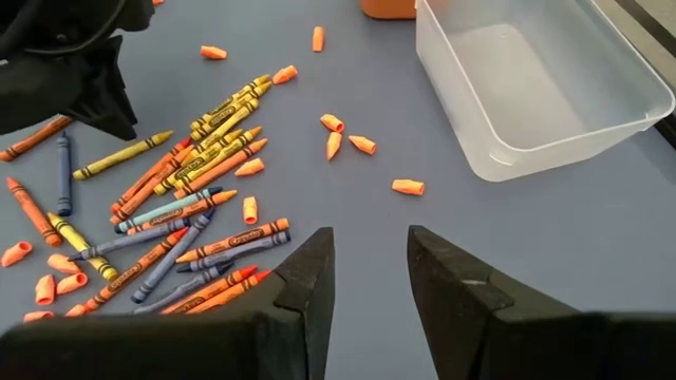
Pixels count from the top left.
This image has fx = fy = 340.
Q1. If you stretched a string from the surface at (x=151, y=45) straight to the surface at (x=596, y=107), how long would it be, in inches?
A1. They're about 17in apart.

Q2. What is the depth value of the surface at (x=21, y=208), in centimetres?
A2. Looks like 30cm.

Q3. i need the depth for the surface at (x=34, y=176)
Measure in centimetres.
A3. About 31cm.

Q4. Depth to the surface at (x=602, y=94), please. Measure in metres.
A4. That's 0.28m.

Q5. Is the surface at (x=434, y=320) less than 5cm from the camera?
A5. No

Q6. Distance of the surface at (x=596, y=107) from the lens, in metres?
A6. Roughly 0.28m.

